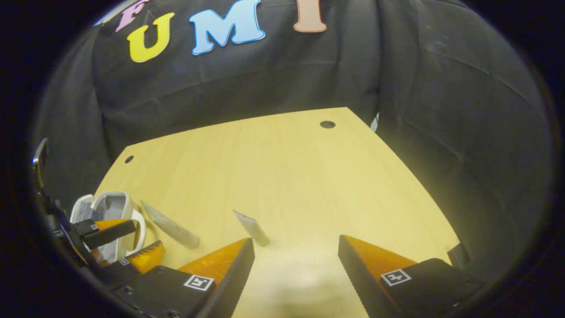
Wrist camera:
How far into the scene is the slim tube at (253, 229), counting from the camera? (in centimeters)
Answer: The camera is 22.3 cm from the slim tube at (253, 229).
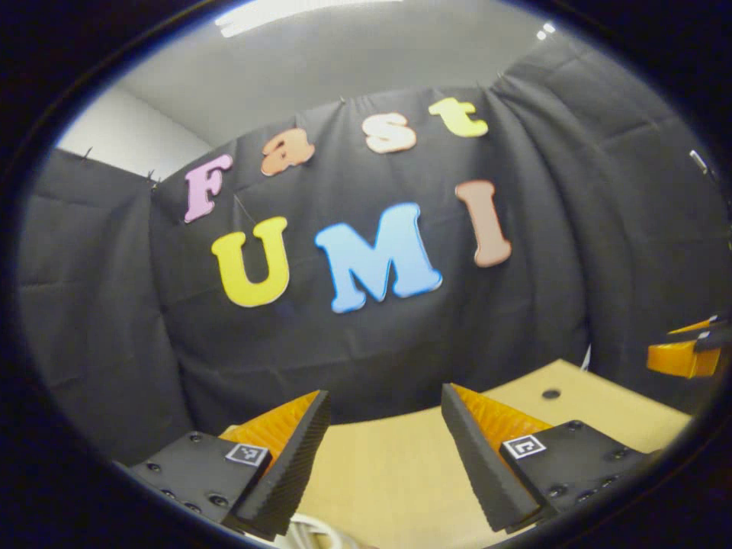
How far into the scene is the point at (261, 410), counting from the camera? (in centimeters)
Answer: The camera is 86.2 cm from the point at (261, 410).
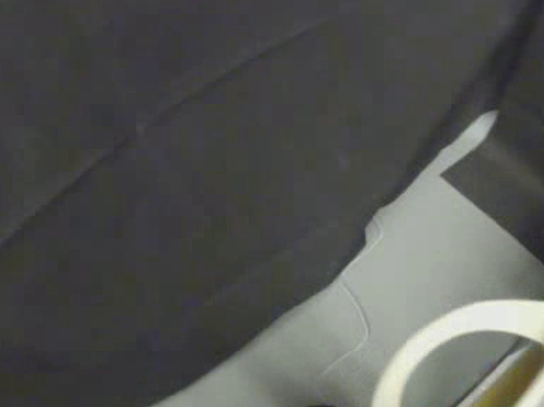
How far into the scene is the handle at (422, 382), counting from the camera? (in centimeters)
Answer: The camera is 109.9 cm from the handle at (422, 382).
